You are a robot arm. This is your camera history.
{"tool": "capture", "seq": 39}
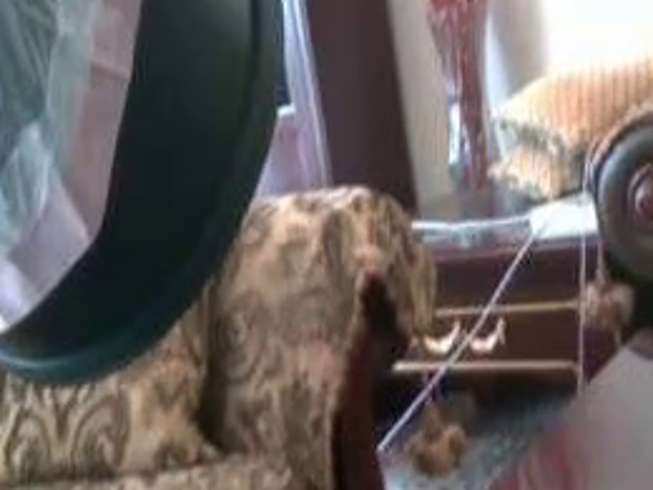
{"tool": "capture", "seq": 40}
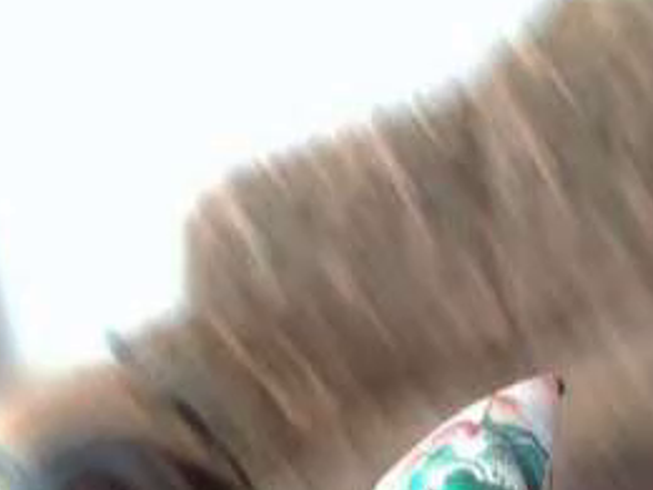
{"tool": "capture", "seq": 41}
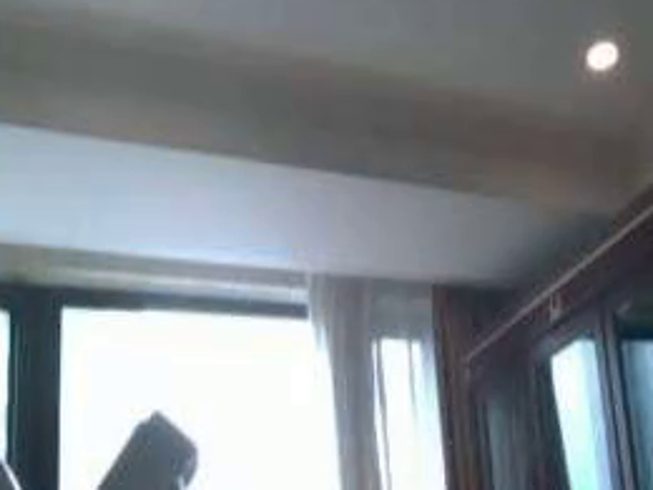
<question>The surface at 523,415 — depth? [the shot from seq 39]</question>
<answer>approximately 5.4 feet</answer>
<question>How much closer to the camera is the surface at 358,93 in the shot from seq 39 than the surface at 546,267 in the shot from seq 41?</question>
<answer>4.1 feet</answer>
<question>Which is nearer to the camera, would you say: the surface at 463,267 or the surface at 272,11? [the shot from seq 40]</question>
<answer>the surface at 463,267</answer>
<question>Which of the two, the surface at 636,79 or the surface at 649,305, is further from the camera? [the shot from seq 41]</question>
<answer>the surface at 636,79</answer>
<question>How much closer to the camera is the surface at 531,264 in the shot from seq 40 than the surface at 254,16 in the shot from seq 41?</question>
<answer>5.3 feet</answer>
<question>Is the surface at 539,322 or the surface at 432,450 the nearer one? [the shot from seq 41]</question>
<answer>the surface at 539,322</answer>
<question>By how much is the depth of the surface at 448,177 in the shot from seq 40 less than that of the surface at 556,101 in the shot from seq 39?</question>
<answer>2.2 feet</answer>
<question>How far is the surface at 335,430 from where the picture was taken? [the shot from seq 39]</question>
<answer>approximately 3.4 feet</answer>
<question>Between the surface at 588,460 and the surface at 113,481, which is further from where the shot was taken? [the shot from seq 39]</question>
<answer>the surface at 113,481</answer>
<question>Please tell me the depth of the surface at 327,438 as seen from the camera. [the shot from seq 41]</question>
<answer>approximately 12.2 feet</answer>
